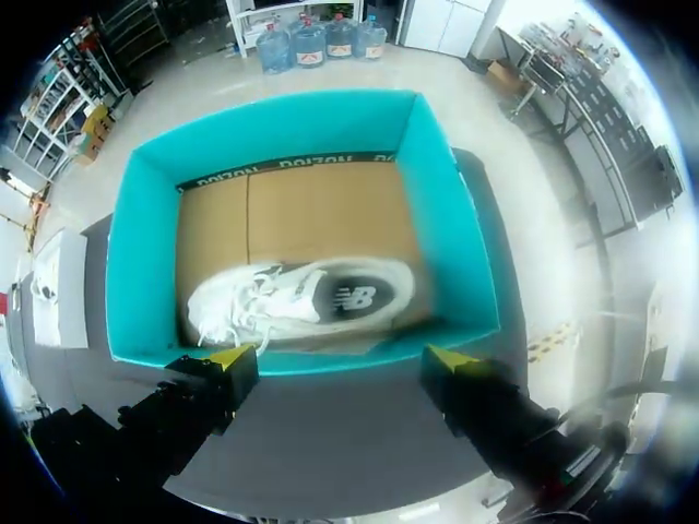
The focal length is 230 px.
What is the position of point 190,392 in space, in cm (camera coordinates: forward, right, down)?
(5.2, -4.7, 3.9)

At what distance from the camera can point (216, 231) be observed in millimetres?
325

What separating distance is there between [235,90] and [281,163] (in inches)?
75.29

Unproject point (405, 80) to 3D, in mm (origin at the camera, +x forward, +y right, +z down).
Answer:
(1461, 546, -1592)

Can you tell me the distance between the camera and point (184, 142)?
228 mm

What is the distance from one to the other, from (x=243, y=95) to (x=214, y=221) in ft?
5.91

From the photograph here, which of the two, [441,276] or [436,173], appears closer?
[436,173]

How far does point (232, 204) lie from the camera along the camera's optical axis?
335mm

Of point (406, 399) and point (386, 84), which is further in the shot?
point (386, 84)

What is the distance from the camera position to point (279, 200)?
1.114 feet

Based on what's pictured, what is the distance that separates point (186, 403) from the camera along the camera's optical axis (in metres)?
0.05

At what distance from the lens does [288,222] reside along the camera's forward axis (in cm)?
33.3

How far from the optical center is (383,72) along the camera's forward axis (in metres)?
1.47

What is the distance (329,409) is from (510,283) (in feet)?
1.20

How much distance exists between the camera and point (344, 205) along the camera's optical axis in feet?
1.11

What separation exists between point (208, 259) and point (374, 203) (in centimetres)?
27.2

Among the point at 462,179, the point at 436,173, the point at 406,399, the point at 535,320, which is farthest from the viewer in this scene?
the point at 535,320

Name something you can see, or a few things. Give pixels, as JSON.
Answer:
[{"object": "white shoebox", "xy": [55, 289]}, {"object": "white sneaker", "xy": [300, 301]}, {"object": "teal shoebox", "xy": [135, 274]}]
